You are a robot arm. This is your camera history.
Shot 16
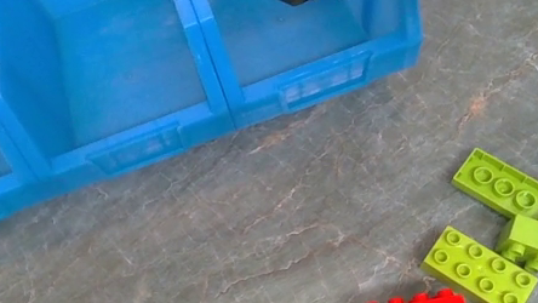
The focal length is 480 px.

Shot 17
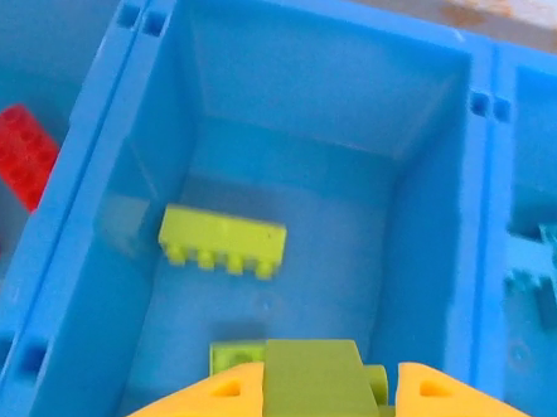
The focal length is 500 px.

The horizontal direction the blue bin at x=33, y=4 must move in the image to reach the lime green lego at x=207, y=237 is right.
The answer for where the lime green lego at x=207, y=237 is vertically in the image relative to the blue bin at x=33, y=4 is down.
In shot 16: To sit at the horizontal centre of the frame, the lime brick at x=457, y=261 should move left.
